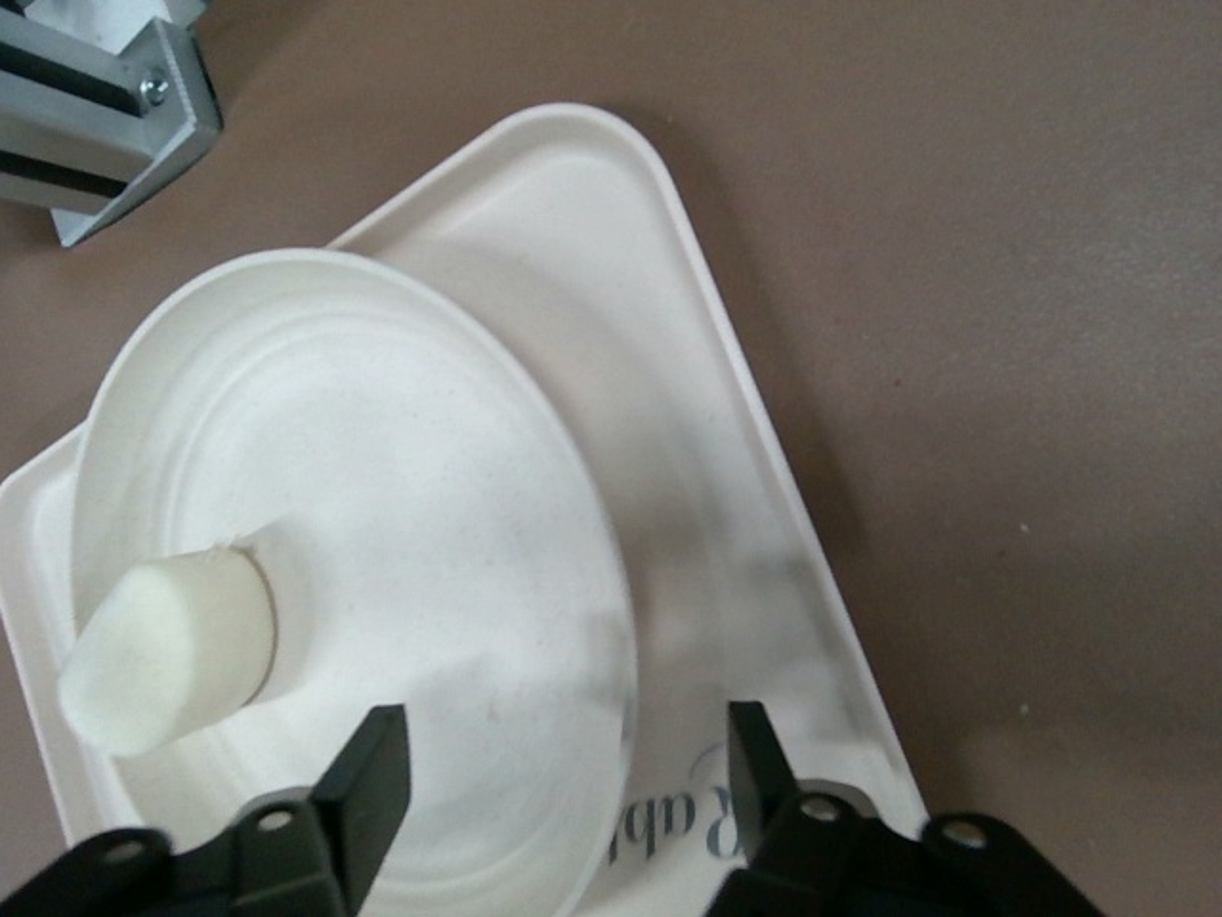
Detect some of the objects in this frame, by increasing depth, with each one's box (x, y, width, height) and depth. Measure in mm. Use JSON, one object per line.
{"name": "white rectangular tray", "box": [0, 105, 926, 810], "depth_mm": 185}
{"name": "white cylindrical object", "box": [59, 548, 216, 209], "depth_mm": 202}
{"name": "white round plate", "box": [73, 250, 563, 667], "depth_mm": 206}
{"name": "silver aluminum profile frame", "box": [0, 10, 221, 236], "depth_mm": 218}

